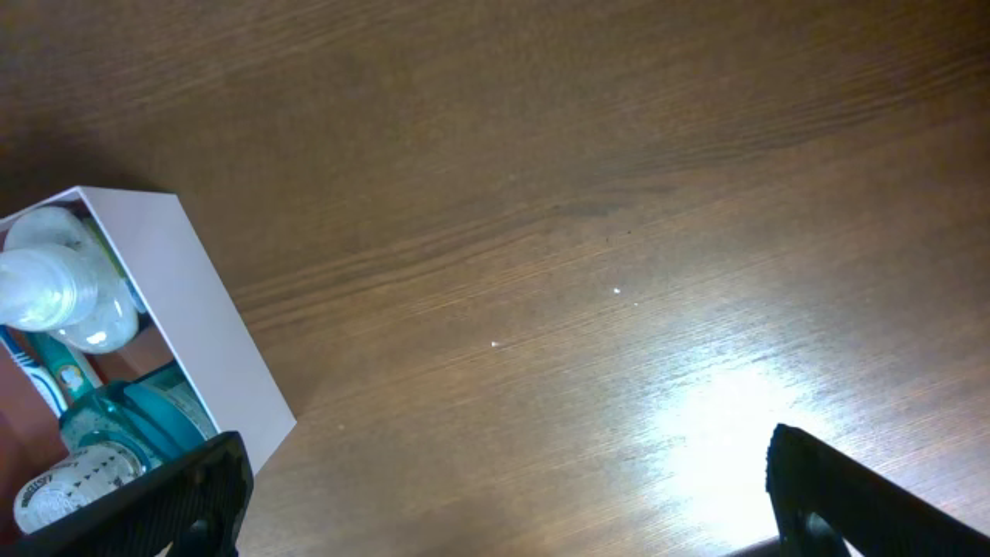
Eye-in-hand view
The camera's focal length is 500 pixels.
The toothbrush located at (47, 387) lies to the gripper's left.
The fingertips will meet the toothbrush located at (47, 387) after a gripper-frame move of 31.0 cm to the left, 14.3 cm down and 20.9 cm forward.
